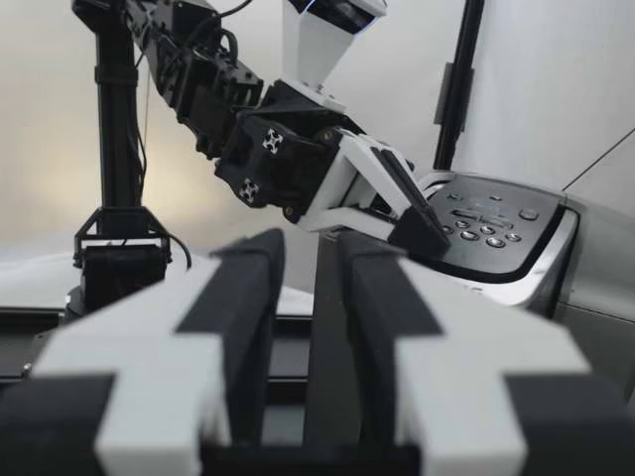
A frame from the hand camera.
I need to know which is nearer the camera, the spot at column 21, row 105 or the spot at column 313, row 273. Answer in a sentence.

That's the spot at column 21, row 105.

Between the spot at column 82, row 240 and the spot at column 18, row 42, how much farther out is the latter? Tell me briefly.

19.1 centimetres behind.

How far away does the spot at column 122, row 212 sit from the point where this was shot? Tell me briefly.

66.3 centimetres.

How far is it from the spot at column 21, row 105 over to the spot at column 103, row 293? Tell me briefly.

Best guess: 37.5 centimetres.

